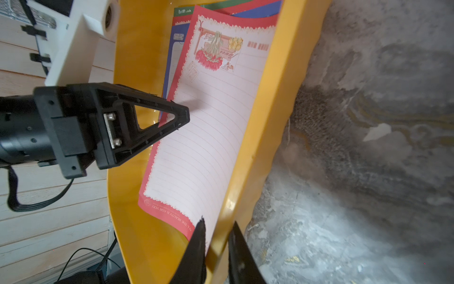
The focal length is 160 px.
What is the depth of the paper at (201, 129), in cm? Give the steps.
Actual size: about 23.2 cm
Endpoints: (173, 225), (235, 17)
Size in pixels = sqrt((235 - 173)^2 + (225 - 17)^2) = 217 px
Distance from the camera = focal length * actual size / size in pixels = 160 * 23.2 / 217 = 17.1 cm
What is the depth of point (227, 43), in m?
0.158
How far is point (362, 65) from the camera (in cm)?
9.4
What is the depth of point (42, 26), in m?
0.123
